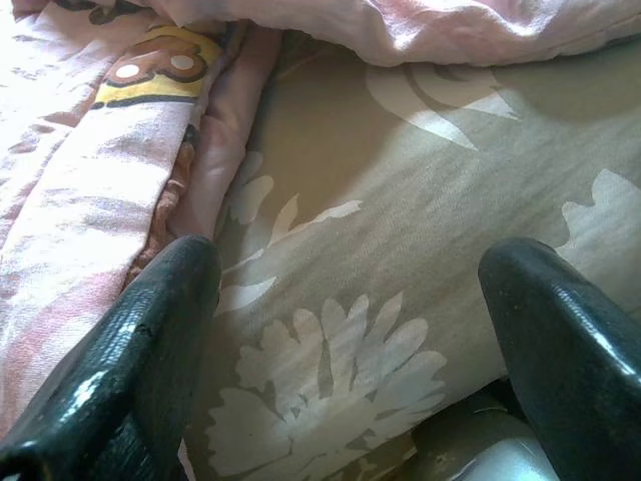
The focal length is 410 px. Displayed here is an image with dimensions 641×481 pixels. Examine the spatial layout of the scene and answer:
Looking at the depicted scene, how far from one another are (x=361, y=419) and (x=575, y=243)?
0.372 feet

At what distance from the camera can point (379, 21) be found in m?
0.17

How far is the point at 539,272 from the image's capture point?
78 mm

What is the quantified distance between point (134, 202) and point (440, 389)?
0.14 m

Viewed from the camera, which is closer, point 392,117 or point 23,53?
point 392,117

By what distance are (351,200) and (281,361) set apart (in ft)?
0.24

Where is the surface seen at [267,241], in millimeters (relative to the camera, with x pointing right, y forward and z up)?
(-24, 180, 0)

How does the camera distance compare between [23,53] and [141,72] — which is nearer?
[141,72]

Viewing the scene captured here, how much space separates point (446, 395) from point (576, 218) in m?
0.09

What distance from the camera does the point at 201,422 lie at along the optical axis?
172 millimetres

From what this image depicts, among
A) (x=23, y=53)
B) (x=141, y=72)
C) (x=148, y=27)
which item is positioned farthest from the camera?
(x=23, y=53)

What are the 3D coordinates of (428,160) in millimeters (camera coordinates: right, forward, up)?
(45, 174, 34)

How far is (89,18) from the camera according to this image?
0.25 metres

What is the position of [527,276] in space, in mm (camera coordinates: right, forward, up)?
(40, 80, -7)

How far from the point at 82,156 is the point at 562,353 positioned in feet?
0.55

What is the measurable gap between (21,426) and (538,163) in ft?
0.59

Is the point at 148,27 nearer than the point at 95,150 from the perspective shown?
No

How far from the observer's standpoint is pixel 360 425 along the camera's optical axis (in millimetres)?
174

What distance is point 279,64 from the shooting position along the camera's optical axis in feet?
0.73

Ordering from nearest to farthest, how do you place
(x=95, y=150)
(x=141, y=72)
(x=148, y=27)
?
(x=95, y=150)
(x=141, y=72)
(x=148, y=27)

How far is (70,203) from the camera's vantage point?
14.2 cm

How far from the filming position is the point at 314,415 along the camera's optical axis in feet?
0.56

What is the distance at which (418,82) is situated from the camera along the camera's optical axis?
0.617ft
